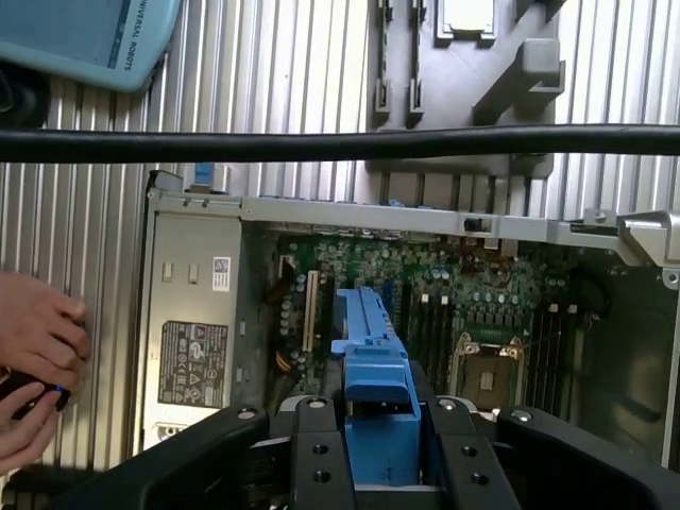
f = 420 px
how far away is pixel x=421, y=454 from the camera in this shot
=> The camera is 4.4 inches from pixel x=421, y=454.
Please tell me the depth of pixel x=405, y=124 as seen from the camera.
=> The depth is 18.1 inches.
What's the camera depth reading for pixel x=35, y=184?
=> About 19.1 inches.
How far does pixel x=402, y=339 sit from pixel x=118, y=303?
=> Around 13.1 inches.
Please tell me the depth of pixel x=402, y=339 as seen from the camera.
=> 18.0 inches, roughly.
How far back from the lens is pixel x=118, y=303?
=> It's 19.2 inches away.
how far is it pixel x=641, y=191 to pixel x=405, y=124
=> 10.9 inches
At what distance from the camera does pixel x=641, y=191 appear?
=> The depth is 18.4 inches.
